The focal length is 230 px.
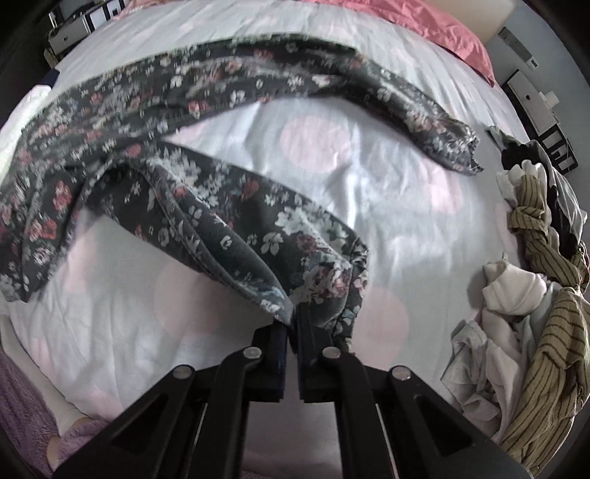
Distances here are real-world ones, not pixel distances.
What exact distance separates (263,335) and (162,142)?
217 mm

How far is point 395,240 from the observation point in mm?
187

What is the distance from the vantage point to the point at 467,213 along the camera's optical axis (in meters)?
0.209

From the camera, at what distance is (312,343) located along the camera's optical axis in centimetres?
8.3

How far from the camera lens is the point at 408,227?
19.2 centimetres

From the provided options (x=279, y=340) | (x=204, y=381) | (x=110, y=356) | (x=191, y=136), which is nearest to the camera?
(x=204, y=381)

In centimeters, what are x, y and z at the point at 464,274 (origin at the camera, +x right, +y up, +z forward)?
(18.2, -2.7, 18.8)

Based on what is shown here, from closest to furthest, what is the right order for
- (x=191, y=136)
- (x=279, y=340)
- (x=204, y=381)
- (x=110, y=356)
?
(x=204, y=381)
(x=279, y=340)
(x=110, y=356)
(x=191, y=136)

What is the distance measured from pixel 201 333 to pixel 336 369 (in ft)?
0.416

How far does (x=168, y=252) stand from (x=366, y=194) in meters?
0.180

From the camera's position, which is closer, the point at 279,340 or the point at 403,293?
the point at 279,340

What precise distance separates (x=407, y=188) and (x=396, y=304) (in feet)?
0.382

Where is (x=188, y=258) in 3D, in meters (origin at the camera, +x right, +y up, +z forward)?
(-0.080, -0.008, 0.163)

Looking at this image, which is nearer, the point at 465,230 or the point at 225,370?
the point at 225,370

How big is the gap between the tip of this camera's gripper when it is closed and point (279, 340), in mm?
45

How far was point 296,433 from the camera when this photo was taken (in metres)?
0.144

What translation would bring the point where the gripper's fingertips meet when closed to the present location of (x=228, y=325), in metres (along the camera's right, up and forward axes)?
(-0.050, -0.022, 0.031)

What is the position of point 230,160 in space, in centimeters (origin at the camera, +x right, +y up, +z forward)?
(-5.7, 8.2, 19.3)

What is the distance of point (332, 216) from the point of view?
0.183 m

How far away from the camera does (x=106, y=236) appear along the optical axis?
6.48 inches

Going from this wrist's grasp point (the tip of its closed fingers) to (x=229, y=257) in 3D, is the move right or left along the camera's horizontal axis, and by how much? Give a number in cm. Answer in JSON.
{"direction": "left", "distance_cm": 4.2}

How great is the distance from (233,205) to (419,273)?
174 mm

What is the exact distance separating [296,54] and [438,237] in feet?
0.943

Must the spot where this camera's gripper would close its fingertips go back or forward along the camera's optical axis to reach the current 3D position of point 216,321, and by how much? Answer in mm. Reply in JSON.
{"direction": "forward", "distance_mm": 31}

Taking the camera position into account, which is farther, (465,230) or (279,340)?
(465,230)

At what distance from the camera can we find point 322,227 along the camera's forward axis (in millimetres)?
179

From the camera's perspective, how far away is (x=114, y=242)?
16.4cm
